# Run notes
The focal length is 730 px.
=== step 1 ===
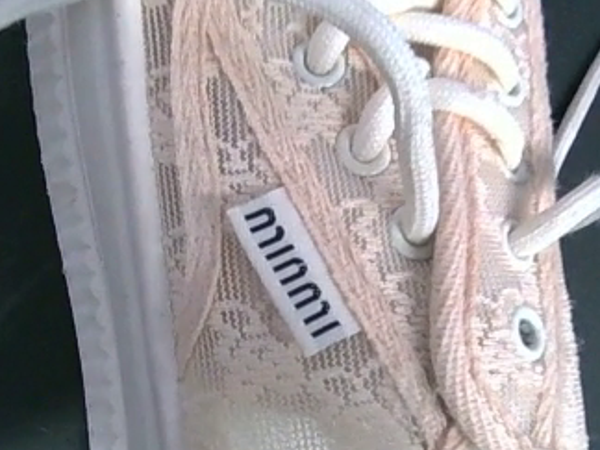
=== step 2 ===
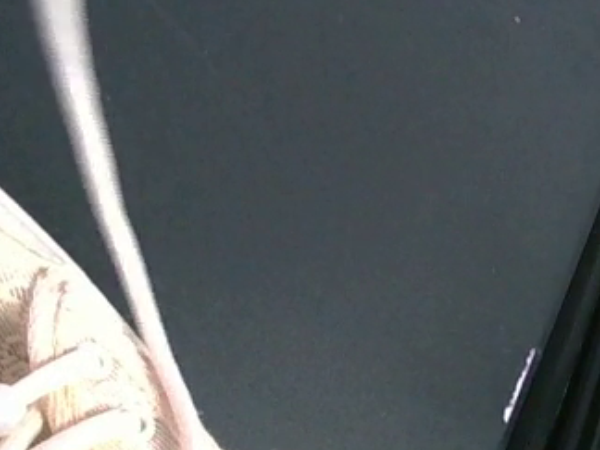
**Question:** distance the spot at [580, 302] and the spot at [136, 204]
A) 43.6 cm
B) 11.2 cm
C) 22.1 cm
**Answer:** C

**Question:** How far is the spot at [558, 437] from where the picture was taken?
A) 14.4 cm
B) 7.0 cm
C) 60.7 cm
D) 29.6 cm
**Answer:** D

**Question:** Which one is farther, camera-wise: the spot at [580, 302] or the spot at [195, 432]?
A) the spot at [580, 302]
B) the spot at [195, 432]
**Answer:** A

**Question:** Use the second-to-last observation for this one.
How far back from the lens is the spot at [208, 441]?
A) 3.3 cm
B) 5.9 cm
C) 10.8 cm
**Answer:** C

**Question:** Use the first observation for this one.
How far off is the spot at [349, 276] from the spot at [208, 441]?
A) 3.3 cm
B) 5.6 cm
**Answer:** A

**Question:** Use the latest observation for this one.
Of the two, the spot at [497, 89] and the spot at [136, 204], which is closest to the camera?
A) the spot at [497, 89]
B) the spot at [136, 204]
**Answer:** B

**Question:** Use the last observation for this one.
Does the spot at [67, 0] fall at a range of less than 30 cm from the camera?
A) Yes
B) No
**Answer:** A

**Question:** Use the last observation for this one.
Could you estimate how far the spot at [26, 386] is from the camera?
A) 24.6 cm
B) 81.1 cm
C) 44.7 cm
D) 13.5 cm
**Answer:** D

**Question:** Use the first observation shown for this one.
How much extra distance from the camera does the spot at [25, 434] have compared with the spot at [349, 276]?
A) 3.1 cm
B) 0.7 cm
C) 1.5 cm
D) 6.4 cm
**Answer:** A

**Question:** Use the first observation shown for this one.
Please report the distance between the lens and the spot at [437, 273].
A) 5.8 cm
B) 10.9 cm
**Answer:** B

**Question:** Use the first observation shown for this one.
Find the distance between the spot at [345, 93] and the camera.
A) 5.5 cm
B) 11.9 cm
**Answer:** B

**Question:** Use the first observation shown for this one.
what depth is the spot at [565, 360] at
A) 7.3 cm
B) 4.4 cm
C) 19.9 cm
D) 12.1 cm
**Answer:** D

